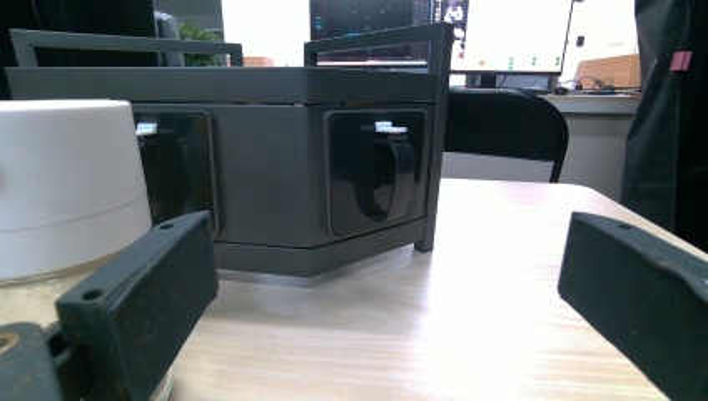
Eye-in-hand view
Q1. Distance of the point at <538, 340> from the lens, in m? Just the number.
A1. 0.174

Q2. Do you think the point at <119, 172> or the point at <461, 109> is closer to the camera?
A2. point at <119, 172>

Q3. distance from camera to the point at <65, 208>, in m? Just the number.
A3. 0.094

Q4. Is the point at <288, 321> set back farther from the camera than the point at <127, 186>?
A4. yes

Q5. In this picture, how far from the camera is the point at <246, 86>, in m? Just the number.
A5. 0.183

